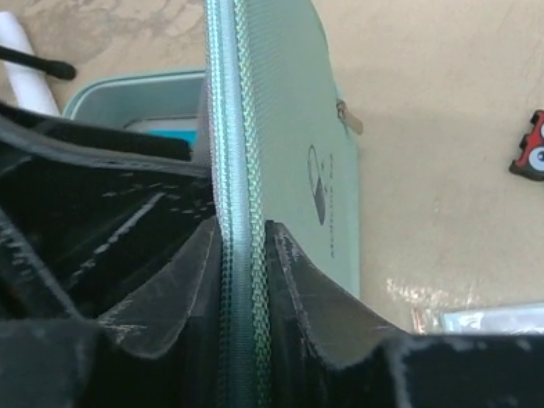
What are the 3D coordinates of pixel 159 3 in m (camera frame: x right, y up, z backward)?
(-0.113, 0.202, -0.533)

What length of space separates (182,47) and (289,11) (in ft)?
1.150

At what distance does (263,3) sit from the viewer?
0.158m

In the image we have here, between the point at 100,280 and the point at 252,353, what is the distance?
0.072 meters

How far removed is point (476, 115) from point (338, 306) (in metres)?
0.382

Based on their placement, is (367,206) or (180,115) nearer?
(367,206)

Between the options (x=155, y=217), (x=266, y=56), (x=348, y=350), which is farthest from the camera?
(x=155, y=217)

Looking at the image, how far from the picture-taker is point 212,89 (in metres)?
0.135

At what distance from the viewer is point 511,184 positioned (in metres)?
0.412

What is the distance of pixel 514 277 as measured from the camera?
39.8 cm

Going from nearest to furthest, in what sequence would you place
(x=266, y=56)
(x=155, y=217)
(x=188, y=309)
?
(x=188, y=309) < (x=266, y=56) < (x=155, y=217)

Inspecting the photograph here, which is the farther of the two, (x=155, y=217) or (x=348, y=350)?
(x=155, y=217)

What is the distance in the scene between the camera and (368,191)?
437 millimetres

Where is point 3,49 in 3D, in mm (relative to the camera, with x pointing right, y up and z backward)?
(-246, 142, -479)

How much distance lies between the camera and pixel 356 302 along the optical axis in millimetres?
92

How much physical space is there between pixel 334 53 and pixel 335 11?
42 millimetres

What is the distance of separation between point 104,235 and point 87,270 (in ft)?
0.037

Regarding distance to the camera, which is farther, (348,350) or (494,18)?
(494,18)

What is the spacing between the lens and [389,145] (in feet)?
1.449

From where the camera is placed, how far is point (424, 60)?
450mm

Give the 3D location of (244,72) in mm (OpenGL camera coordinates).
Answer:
(-7, 33, -136)

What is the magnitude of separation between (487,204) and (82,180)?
0.334 meters

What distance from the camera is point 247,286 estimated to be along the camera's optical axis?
0.391 ft
